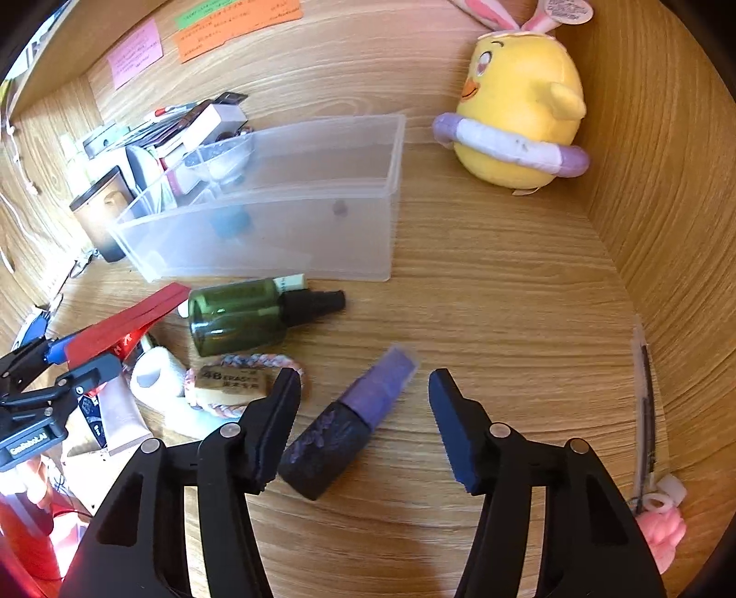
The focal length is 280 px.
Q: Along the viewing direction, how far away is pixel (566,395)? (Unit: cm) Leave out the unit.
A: 12.6
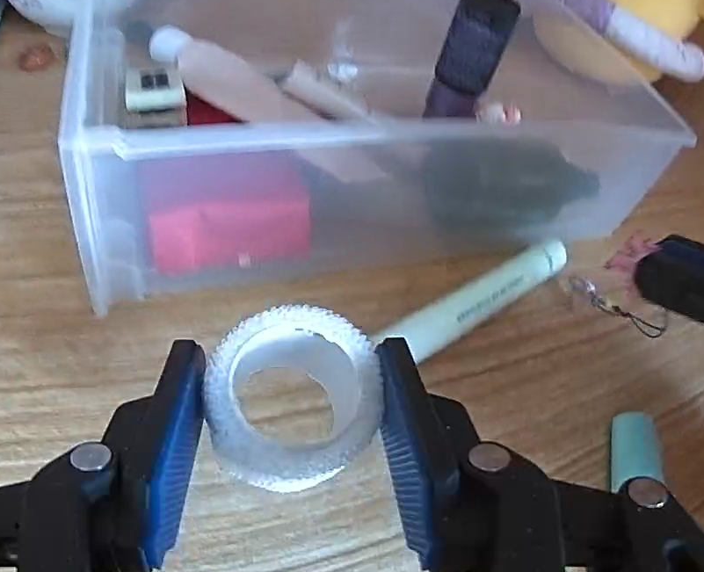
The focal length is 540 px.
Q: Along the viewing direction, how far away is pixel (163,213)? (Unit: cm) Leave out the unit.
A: 14.4
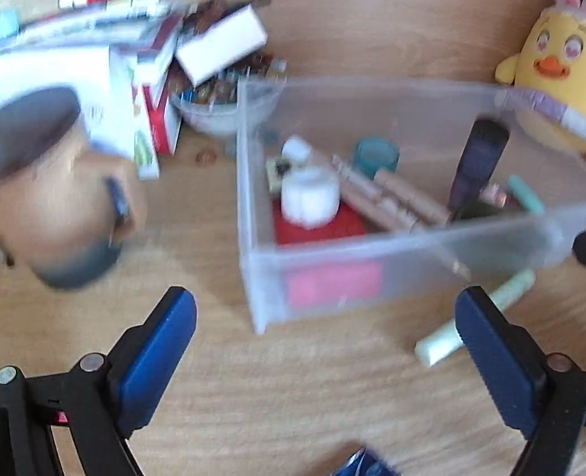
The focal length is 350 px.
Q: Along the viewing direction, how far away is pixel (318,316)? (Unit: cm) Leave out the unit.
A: 21.0
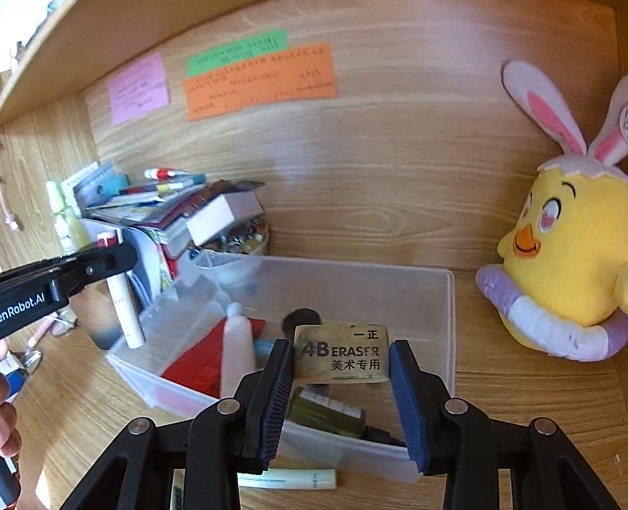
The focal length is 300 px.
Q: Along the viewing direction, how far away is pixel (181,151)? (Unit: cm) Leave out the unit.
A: 40.2
